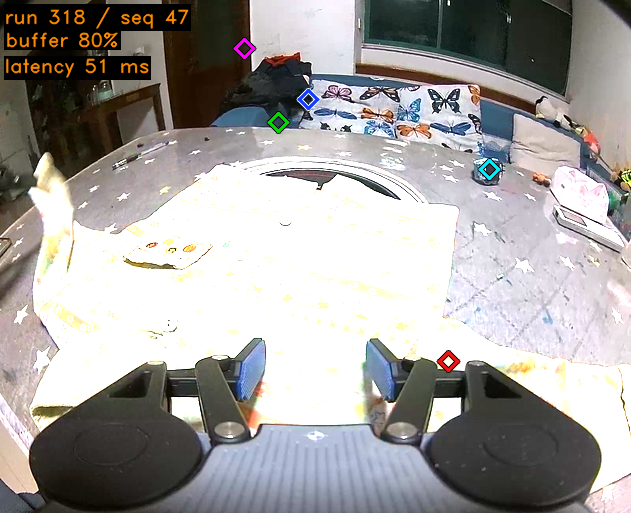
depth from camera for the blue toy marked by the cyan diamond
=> Approximately 0.39m.
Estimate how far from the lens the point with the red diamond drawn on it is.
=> Depth: 0.16m.
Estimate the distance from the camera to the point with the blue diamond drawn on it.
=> 1.65m from the camera.
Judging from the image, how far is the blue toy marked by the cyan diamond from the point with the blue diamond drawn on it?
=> 1.62m or so.
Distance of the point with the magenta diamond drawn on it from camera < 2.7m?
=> yes
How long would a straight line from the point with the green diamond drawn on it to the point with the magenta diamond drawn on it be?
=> Roughly 0.88m in a straight line.
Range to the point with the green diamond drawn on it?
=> It's roughly 1.55m from the lens.
